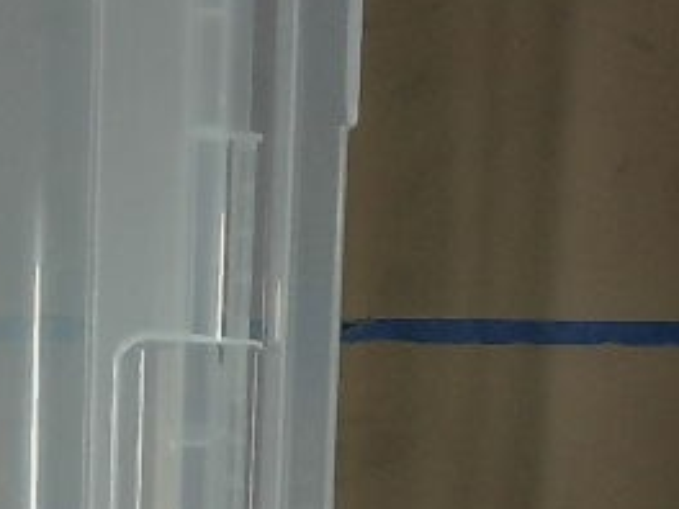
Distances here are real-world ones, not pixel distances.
What distance is there between the spot at column 34, row 42 and the spot at column 459, row 451?
Answer:
Roughly 23.1 centimetres in a straight line.
Tell me how far into the scene the spot at column 459, row 451 sits, measured from the camera.
Answer:
Close to 48.8 centimetres.
closer to camera: the spot at column 405, row 338 or the spot at column 34, row 42?
Answer:
The spot at column 34, row 42, by the look of it.
Camera distance of the spot at column 641, row 3?
Answer:
The spot at column 641, row 3 sits about 48.2 centimetres away.
